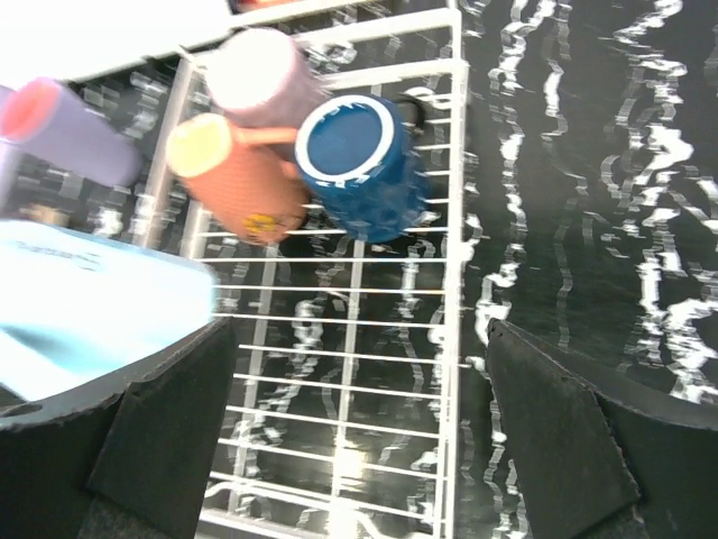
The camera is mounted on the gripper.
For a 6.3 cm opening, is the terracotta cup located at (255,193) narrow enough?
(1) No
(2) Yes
1
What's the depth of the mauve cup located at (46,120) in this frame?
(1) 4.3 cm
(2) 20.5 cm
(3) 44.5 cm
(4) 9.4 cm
3
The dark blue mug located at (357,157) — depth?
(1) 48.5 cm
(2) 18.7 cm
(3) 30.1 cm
3
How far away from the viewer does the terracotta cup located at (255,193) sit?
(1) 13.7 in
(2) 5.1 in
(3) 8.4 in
1
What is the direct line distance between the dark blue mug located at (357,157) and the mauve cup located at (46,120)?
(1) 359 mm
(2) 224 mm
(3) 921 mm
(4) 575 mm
1
